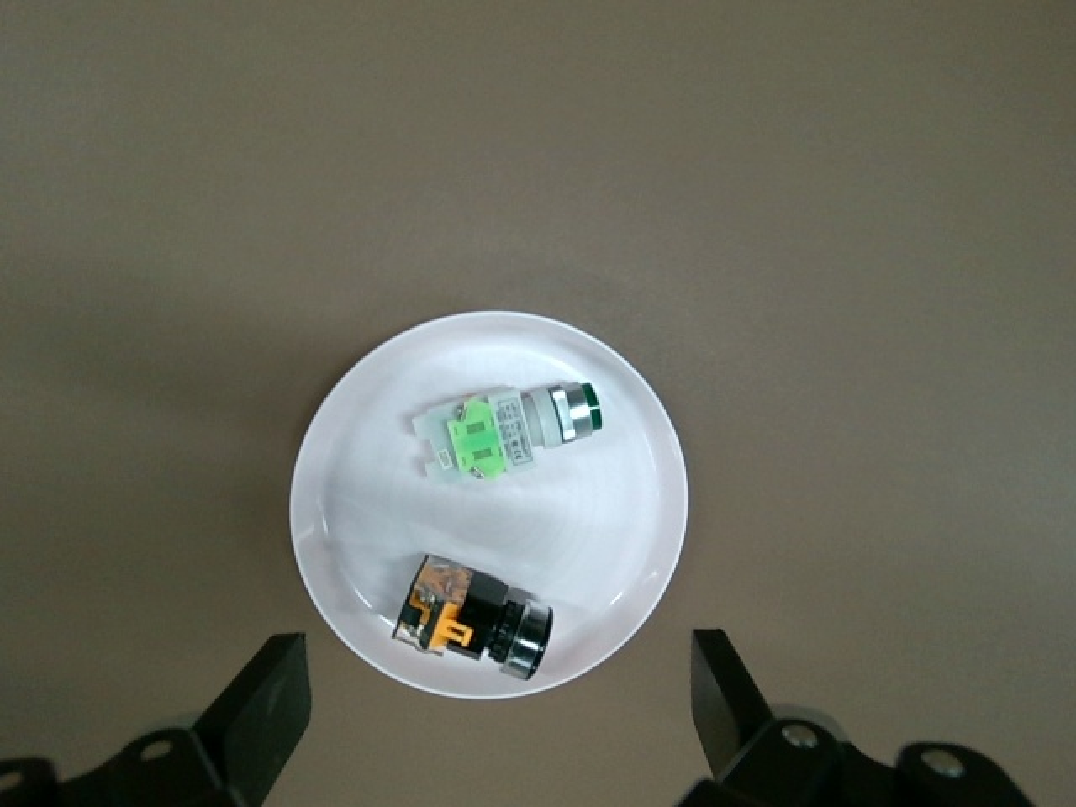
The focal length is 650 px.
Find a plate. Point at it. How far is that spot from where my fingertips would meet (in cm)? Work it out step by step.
Where the fingertips would meet: pixel (499, 643), depth: about 16.4 cm
Plate: pixel (580, 530), depth: about 32.4 cm
Forward = object depth - fingertip depth = 32.4 - 16.4 = 16.0 cm
Right of the fingertips: about 3.0 cm
Down from the fingertips: about 0.2 cm
Straight-line distance = sqrt(forward^2 + right^2 + down^2) = sqrt(16.0^2 + 3.0^2 + 0.2^2) = 16.3 cm
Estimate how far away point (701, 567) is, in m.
0.34
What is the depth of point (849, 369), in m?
0.34
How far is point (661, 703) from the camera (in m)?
0.34
